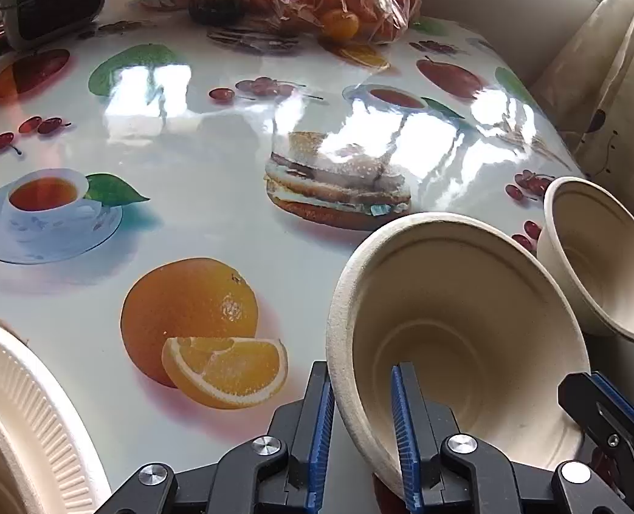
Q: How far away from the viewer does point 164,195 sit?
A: 19.5 cm
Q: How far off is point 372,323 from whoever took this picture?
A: 15.7 cm
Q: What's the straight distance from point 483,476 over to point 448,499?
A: 0.9 cm
